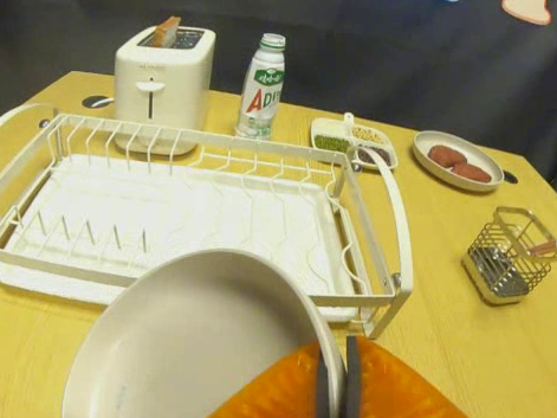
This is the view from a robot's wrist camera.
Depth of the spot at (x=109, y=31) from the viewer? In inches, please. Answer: 30.1 inches
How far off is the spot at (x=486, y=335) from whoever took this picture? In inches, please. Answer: 14.3 inches
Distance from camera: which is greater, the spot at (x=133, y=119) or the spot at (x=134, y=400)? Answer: The spot at (x=133, y=119)
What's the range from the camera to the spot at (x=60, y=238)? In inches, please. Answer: 14.6 inches
